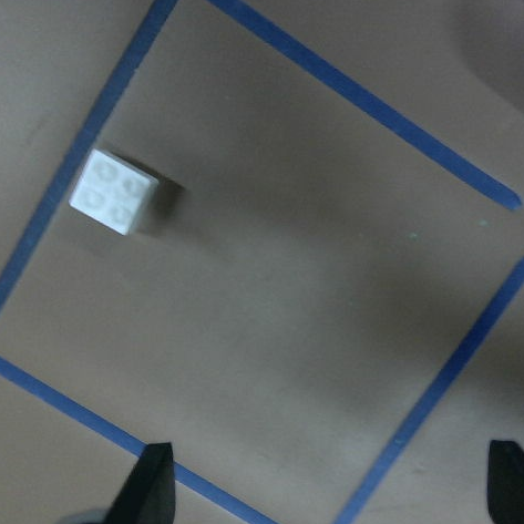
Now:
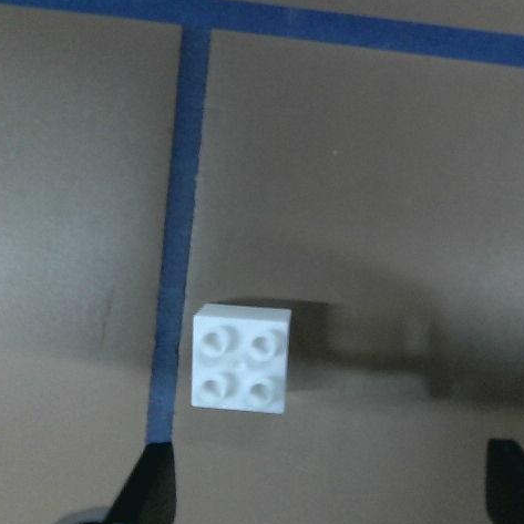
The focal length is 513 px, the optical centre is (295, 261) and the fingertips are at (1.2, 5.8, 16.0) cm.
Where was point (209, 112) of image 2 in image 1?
[161, 34]
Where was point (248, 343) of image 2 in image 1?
[121, 182]
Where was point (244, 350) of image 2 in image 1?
[116, 185]
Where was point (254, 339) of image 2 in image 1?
[125, 180]
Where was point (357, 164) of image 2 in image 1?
[237, 111]
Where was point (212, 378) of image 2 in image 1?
[89, 193]
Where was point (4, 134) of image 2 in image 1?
out of view
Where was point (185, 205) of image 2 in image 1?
[121, 83]
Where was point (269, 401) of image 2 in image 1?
[119, 223]
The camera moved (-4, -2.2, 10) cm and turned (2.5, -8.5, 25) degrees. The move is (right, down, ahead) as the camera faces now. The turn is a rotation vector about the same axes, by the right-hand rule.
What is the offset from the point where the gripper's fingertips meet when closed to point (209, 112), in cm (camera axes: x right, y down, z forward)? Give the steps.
Match in image 1: (161, 34)
Lens distortion: small
Corrected for the turn = (161, 34) rotated by (-2.5, 8.5, -25) degrees = (166, 125)
Disparity in x = 166 − 209 = -43 px
Pixels from centre = 166 − 295 = -129 px
Depth = (focal length × move right − pixels from centre × move ahead) / disparity = (513 × (-4) − (-129) × 10) / (-43) = (-2052 − (-1290)) / (-43) = -762 / (-43) = 17.7 cm
Right of the camera = (x − centre x) × depth / focal length = (209 − 295) × 17.7 / 513 = -3.0 cm
Down from the camera = (y − centre y) × depth / focal length = (112 − 261) × 17.7 / 513 = -5.1 cm
From the fingertips = (right, down, depth) − fingertips = (-3.0, -5.1, 17.7) − (1.2, 5.8, 16.0) = (-4.2, -10.9, 1.7) cm
If I closed now, would that point be between the fingertips? no
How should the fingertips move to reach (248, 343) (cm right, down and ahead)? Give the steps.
Match in image 1: (121, 182)
Lens distortion: small
Corrected for the turn = (121, 182) rotated by (-2.5, 8.5, -25) degrees = (189, 268)
Disparity in y = 268 − 343 = -75 px
Pixels from centre = 268 − 261 = 7 px
Depth = (focal length × move down − pixels from centre × move ahead) / disparity = (513 × (-2.2) − 7 × 10) / (-75) = (-1128.6 − 70) / (-75) = -1198.6 / (-75) = 16.0 cm
Right of the camera = (x − centre x) × depth / focal length = (248 − 295) × 16.0 / 513 = -1.5 cm
Down from the camera = (y − centre y) × depth / focal length = (343 − 261) × 16.0 / 513 = 2.6 cm
From the fingertips = (right, down, depth) − fingertips = (-1.5, 2.6, 16.0) − (1.2, 5.8, 16.0) = (-2.7, -3.2, 0.0) cm
If I closed now, would that point be between the fingertips? no
